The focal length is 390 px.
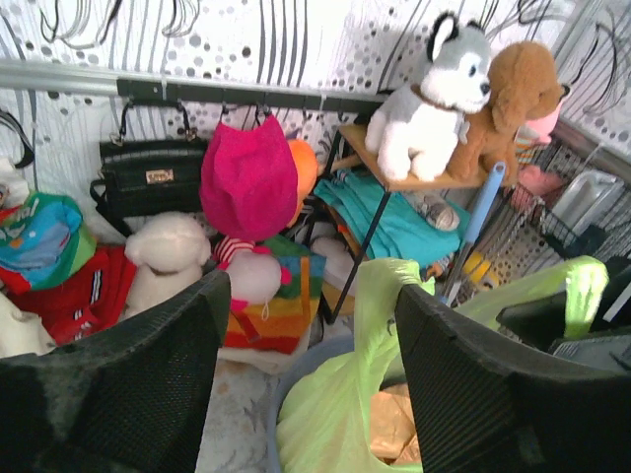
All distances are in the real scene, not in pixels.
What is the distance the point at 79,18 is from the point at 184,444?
62.4 centimetres

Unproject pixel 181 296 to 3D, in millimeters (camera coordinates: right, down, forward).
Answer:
(-40, 16, 115)

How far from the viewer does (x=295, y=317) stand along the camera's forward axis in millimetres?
774

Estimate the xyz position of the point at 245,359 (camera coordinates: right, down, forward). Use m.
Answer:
(-0.127, 0.212, 0.701)

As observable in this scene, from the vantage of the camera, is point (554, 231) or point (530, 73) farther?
point (554, 231)

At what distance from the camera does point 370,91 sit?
75.3cm

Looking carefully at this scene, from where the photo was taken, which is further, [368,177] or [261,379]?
[368,177]

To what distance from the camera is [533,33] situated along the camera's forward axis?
790 mm

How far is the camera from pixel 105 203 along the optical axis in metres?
0.674

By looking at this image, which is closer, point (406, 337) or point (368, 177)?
point (406, 337)

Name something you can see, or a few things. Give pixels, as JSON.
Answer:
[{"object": "bag", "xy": [336, 413]}]

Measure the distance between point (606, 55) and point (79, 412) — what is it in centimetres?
100.5

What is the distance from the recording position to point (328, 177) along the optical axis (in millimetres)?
825

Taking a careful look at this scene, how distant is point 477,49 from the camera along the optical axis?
529mm

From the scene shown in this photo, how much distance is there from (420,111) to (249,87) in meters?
0.290

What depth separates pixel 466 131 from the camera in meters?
0.594

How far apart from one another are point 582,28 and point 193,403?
1015 millimetres

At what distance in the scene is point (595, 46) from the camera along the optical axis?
0.767 meters
